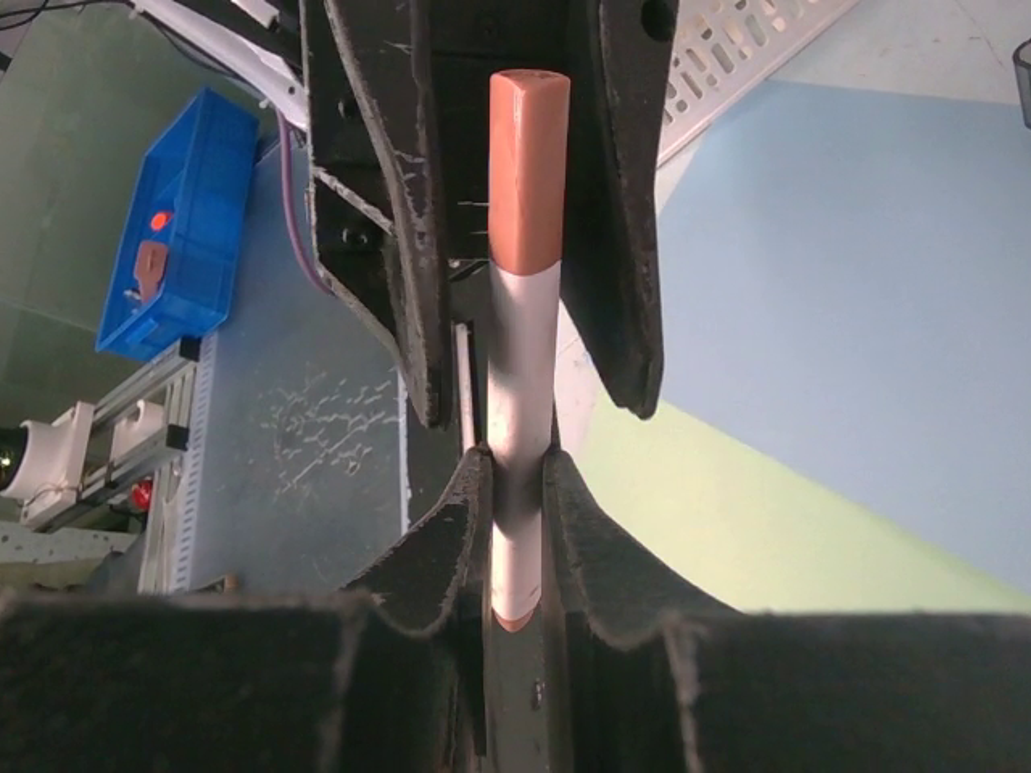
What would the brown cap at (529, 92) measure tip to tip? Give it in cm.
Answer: 3.2 centimetres
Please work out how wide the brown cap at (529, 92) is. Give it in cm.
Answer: 1.2 centimetres
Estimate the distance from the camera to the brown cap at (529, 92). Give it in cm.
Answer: 10.3 centimetres
